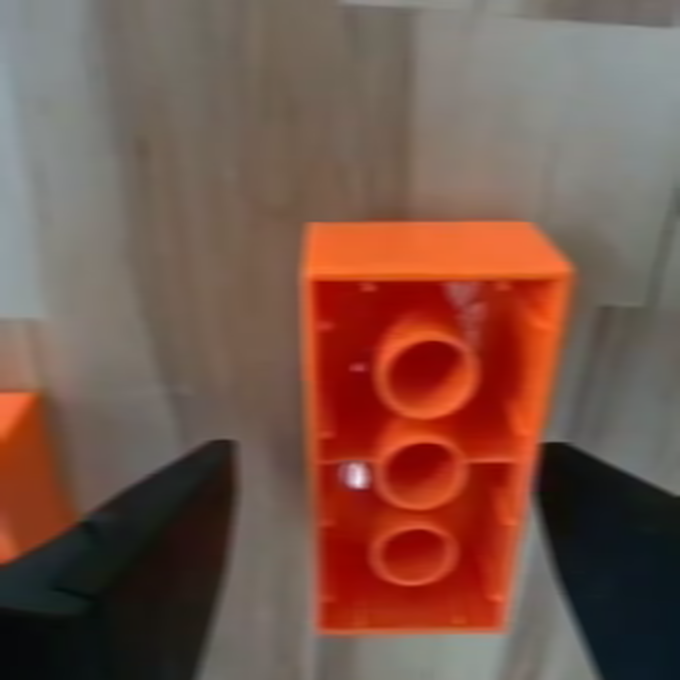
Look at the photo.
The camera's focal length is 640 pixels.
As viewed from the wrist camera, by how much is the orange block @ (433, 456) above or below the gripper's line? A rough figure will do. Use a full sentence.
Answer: Looking through the wrist camera, the vertical separation between the gripper's forward line and the orange block @ (433, 456) is 1 centimeter up.
